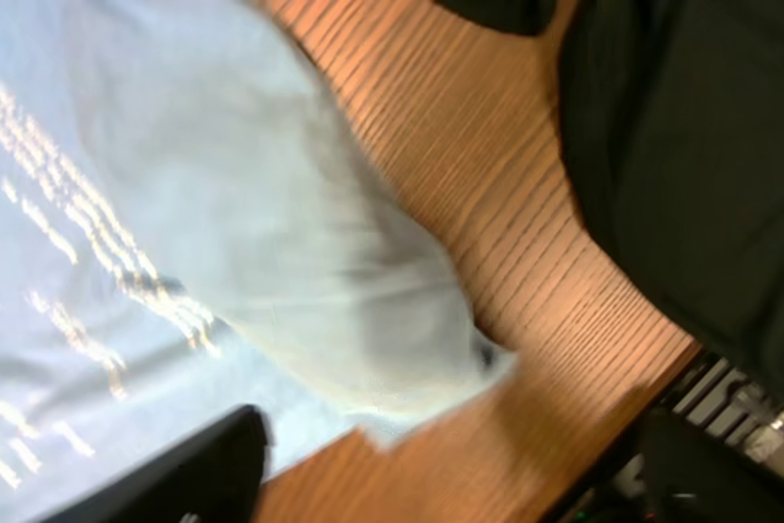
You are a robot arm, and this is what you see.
Input: What lateral correction lines the TCP up with the black garment at pixel column 748, row 146 (centimetres)? Reply in plain English.
Output: Centering the tool tip on the black garment at pixel column 748, row 146 calls for a sideways translation of 18.2 cm right.
Input: how much further does the gripper need to advance to be level with the black garment at pixel column 748, row 146
[centimetres] Reply in plain English.
Output: The approach-axis offset between the TCP and the black garment at pixel column 748, row 146 is 22.3 cm.
Input: In the wrist-mounted camera's picture, how far above or below the tool's aim does the black garment at pixel column 748, row 146 appear (centimetres)? Reply in plain English.
Output: The TCP, moving up or down in the tool frame to center on the black garment at pixel column 748, row 146, needs to go 1.5 cm up.
